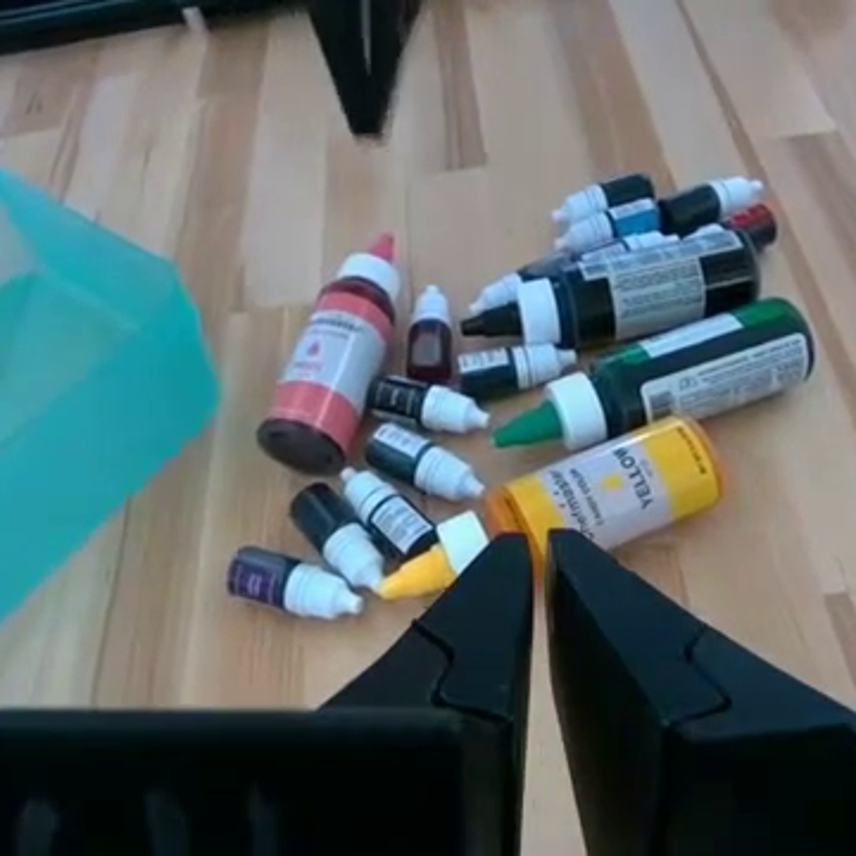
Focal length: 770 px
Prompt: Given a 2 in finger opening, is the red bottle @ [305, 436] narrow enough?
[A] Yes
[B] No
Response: A

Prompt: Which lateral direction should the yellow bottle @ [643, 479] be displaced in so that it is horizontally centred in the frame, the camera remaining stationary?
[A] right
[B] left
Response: B

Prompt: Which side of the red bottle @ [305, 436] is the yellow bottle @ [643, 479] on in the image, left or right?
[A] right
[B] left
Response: A

